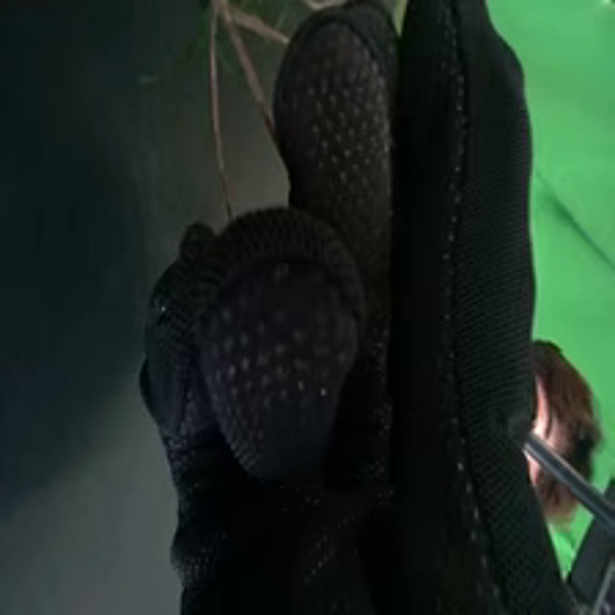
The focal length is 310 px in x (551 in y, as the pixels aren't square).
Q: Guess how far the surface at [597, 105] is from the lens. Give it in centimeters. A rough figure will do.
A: The depth is 86 centimeters.
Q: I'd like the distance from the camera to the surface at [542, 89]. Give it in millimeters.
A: Close to 902 millimeters.
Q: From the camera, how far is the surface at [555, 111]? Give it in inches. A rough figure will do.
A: 35 inches, roughly.
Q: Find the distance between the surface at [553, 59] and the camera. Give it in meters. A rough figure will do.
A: Estimated at 0.88 meters.
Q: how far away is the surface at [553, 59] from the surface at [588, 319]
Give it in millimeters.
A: The distance is about 445 millimeters.
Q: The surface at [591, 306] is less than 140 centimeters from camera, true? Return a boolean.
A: True
